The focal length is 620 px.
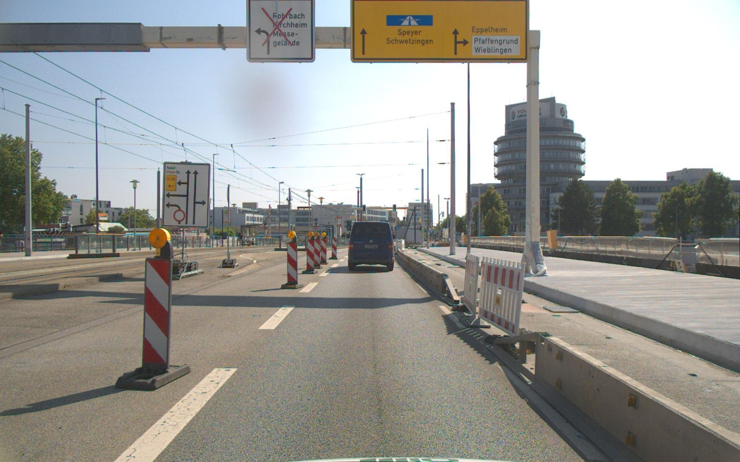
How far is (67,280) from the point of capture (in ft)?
50.9

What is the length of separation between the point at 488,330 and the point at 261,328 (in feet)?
11.6

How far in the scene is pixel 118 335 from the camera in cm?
878

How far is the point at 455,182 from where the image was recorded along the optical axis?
41.4 metres

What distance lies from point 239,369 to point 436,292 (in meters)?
9.61

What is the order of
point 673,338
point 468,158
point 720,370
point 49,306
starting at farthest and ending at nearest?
point 468,158 > point 49,306 > point 673,338 > point 720,370

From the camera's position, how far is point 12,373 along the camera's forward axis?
6.50m

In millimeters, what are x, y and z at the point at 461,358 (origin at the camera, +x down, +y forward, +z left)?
(1515, 7542, -1034)

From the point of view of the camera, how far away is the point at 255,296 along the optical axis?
14.3m

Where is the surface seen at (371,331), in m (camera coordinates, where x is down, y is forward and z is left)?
(1.50, 9.42, 0.07)

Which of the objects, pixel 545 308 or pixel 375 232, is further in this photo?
pixel 375 232

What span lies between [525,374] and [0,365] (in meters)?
5.75

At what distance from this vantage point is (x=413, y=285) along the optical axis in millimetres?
17852

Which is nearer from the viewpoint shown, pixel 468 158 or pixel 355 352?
pixel 355 352

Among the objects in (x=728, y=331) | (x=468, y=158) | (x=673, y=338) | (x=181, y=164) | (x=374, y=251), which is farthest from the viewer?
(x=468, y=158)

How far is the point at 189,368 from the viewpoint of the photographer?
6579 millimetres

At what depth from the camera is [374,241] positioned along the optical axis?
24381 millimetres

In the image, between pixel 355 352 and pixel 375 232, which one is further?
pixel 375 232

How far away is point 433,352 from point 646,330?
4496mm

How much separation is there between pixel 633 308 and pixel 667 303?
1145 mm

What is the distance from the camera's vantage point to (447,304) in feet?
43.2

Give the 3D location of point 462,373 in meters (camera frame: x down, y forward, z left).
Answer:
(1.52, 6.75, -0.94)

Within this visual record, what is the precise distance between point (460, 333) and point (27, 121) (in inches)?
1633
